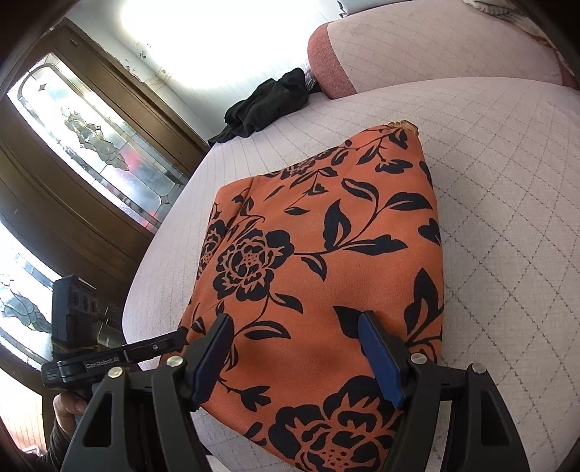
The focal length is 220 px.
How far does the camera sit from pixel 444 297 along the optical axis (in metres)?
0.14

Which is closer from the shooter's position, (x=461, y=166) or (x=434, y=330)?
(x=434, y=330)

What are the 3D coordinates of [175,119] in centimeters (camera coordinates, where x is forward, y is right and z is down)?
(95.7, -67.1, -75.0)

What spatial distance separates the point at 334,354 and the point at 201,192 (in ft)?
1.70

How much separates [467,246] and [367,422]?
0.495 feet

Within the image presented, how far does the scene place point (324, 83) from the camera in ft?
1.55

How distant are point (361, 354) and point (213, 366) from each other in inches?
2.83

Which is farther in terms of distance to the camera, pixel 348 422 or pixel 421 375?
pixel 348 422

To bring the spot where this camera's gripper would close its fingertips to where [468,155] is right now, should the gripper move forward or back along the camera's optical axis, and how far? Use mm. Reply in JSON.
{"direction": "forward", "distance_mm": 50}

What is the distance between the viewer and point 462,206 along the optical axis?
0.16 m

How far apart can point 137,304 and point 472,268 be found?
572mm

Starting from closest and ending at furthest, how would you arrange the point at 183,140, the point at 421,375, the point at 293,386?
the point at 421,375 → the point at 293,386 → the point at 183,140

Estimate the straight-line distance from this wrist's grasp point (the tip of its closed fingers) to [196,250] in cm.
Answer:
28.8

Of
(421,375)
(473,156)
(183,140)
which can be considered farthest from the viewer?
(183,140)

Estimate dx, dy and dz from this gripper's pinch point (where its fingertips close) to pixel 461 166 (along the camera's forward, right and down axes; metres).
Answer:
(0.049, 0.180, -0.131)

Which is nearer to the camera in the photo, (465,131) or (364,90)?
(465,131)

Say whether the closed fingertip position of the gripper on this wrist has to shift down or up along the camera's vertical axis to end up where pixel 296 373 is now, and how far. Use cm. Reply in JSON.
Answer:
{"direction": "down", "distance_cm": 2.8}

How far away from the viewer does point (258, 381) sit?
0.372 feet

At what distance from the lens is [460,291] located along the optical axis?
131mm

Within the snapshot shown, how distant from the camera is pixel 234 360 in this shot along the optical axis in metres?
0.12

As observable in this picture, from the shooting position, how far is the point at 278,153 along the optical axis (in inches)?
15.81

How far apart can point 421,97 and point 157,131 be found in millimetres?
1205

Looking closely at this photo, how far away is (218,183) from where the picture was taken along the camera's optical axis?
47.4 cm

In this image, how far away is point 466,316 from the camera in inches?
4.71

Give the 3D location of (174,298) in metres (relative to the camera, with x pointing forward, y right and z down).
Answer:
(0.321, -0.196, 0.074)

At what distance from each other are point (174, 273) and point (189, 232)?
9.6 centimetres

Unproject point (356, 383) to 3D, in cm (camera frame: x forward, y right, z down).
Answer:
(9.4, 3.1, 6.5)
